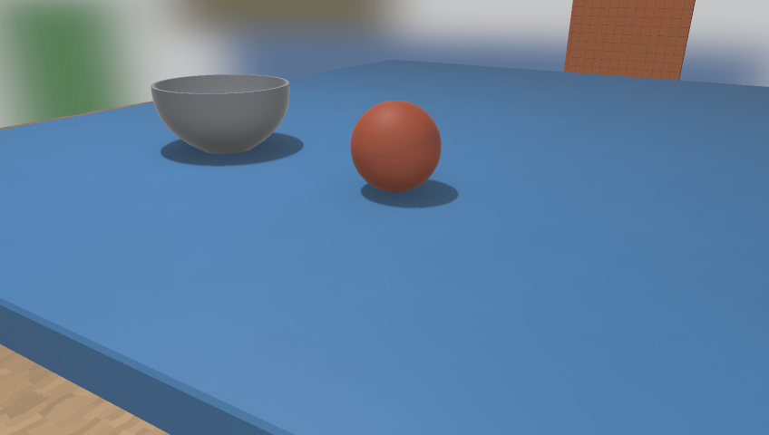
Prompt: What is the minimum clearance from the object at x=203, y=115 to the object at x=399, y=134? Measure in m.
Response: 0.10

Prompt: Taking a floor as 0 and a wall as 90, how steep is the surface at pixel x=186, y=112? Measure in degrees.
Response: 81

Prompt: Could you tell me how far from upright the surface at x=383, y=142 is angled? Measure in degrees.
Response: 17

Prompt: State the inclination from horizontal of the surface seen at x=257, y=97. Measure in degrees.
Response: 89

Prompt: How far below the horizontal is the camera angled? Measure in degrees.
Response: 22

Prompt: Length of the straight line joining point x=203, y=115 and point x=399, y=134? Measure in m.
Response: 0.18

